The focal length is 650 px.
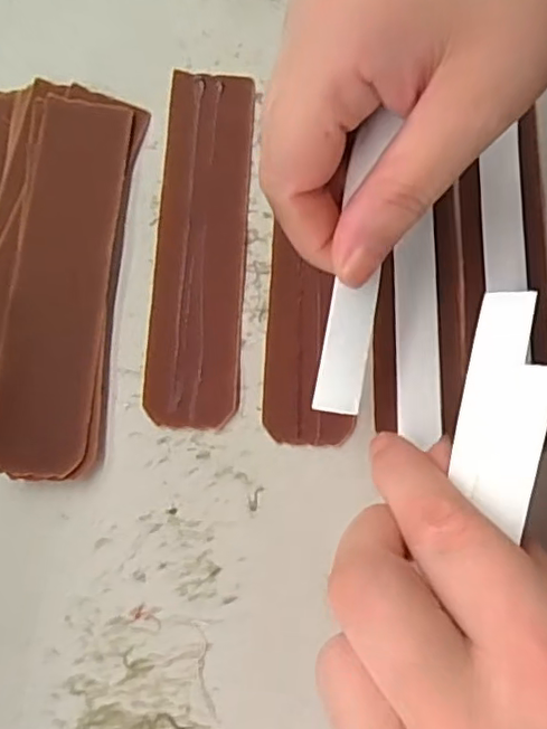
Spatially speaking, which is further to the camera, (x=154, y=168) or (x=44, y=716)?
(x=154, y=168)

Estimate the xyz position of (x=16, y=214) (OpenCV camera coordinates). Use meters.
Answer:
(-0.092, -0.054, 0.237)

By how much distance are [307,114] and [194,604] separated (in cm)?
15.1

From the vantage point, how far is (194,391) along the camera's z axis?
8.89 inches

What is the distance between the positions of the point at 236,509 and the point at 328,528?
1.23 inches

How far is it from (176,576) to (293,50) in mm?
160

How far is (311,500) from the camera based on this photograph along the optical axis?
21.8cm

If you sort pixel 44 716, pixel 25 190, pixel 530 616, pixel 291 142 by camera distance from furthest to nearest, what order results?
pixel 25 190, pixel 44 716, pixel 291 142, pixel 530 616

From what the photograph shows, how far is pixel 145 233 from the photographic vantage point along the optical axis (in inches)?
9.51

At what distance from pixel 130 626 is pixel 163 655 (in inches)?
0.56

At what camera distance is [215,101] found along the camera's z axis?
0.856ft

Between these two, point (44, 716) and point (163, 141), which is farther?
point (163, 141)

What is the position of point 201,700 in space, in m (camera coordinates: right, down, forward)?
(-0.023, 0.106, 0.200)

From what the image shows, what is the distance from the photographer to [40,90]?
0.25m

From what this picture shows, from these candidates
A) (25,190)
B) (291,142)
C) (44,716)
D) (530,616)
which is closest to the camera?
(530,616)

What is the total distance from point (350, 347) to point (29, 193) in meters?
0.13

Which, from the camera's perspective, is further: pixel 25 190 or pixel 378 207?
pixel 25 190

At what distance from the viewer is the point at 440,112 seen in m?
0.17

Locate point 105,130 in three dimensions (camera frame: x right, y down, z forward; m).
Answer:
(-0.063, -0.088, 0.251)

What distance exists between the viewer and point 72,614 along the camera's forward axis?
0.676 ft

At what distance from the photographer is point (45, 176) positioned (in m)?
0.24

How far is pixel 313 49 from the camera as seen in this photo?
17.1 centimetres

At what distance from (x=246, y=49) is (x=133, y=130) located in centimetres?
5.7
